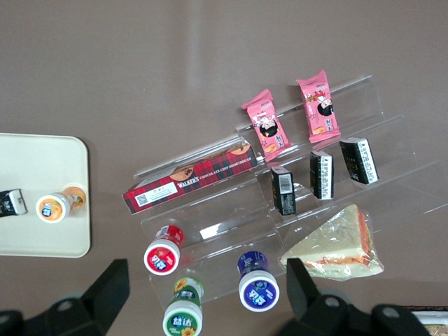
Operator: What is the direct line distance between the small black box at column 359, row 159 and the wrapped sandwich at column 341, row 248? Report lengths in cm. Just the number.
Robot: 15.4
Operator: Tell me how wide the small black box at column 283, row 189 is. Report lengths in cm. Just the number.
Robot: 3.4
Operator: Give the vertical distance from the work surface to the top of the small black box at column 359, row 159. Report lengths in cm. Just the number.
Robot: 14.7
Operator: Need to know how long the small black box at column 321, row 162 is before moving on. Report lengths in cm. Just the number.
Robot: 8.0
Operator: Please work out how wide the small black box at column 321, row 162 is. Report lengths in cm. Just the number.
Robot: 3.9
